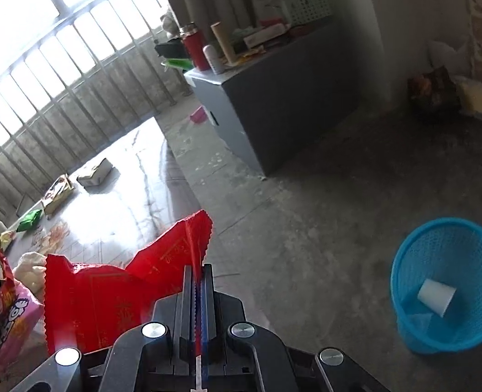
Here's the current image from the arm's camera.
- From where this photo was taken, how far away is the red wrapper @ x=121, y=295 in mm?
- approximately 118 mm
- camera to the spot at pixel x=364, y=335 distance pls
Answer in mm.
- approximately 550 mm
- How far does the camera sit from the spot at pixel x=195, y=92 in mm?
- approximately 1091 mm
- the white cup @ x=435, y=295 or the spot at pixel x=43, y=74 nearer to camera
- the white cup @ x=435, y=295
- From where this photo was taken, how far away is the spot at pixel x=294, y=180 in mm?
- approximately 987 mm
- What depth would a depth sensor at the camera report for the spot at pixel x=105, y=358 in mm?
- approximately 61 mm
- Could you estimate how far the spot at pixel x=99, y=151 is from the camera in mm?
- approximately 2029 mm
- What's the z-distance of the spot at pixel x=369, y=203 from the camera in mm?
- approximately 794 mm
